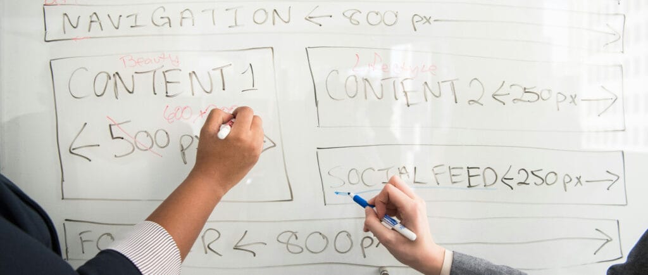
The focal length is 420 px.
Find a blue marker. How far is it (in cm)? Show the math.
Pixel: (385, 218)
Opposite edges: (335, 192), (415, 239)
Size in the image = sqrt((415 - 335)^2 + (239 - 192)^2) = 93 px
Actual size ≈ 13.0 cm
Depth = focal length * actual size / size in the image = 420 * 13.0 / 93 = 58.7 cm
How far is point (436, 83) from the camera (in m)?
0.668
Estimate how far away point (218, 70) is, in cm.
65.4
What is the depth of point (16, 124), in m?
0.657
